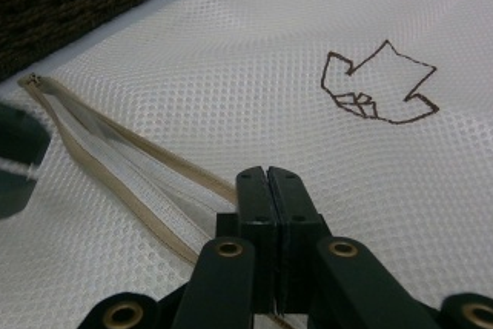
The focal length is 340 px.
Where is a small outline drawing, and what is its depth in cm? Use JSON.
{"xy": [380, 86], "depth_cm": 17.3}
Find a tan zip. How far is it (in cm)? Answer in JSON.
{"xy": [108, 179], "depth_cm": 14.7}
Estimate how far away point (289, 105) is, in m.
0.169
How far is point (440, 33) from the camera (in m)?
0.197
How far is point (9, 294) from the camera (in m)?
0.128
